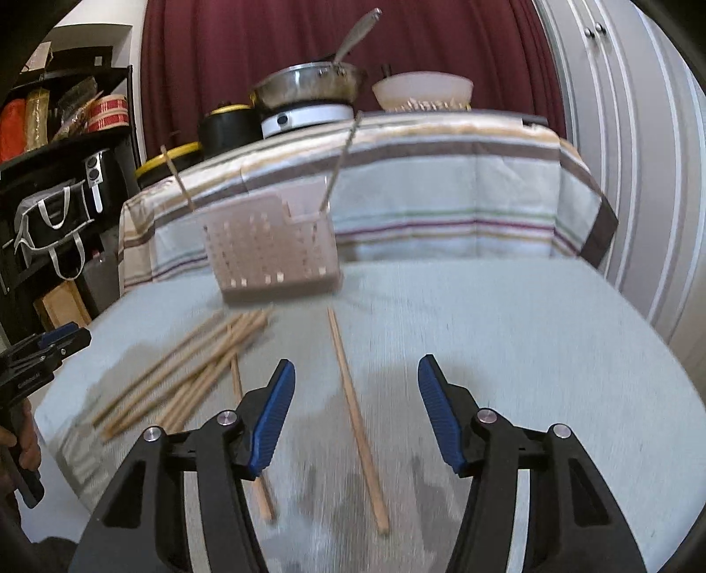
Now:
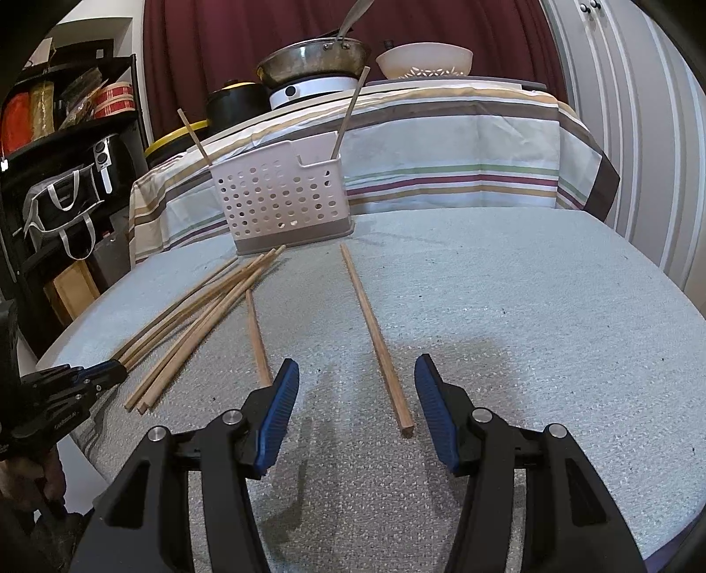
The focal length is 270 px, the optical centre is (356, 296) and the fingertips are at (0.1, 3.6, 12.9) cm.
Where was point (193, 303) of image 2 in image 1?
[179, 363]
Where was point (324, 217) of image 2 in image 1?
[311, 272]
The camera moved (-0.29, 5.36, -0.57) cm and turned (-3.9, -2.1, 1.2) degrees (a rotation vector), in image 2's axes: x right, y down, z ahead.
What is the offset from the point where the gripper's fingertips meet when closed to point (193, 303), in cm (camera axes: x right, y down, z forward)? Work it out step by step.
In image 1: (179, 363)
Lens distortion: too large to triangulate
Depth by eye ≈ 26.8 cm
Right of the camera ≈ -18.5 cm
Down from the camera ≈ 0.7 cm
Offset = (right, down, depth) − fingertips = (-18.5, 0.7, 26.8) − (0.1, 3.6, 12.9) = (-18.6, -2.9, 13.9) cm
Between the fingers? no
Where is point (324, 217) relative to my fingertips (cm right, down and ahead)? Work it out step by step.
In image 1: (311, 272)
Lens distortion: too large to triangulate
Depth by eye ≈ 35.2 cm
Right of the camera ≈ -4.3 cm
Down from the camera ≈ -10.8 cm
Offset = (right, down, depth) − fingertips = (-4.3, -10.8, 35.2) − (0.1, 3.6, 12.9) = (-4.4, -14.4, 22.3) cm
Between the fingers? no
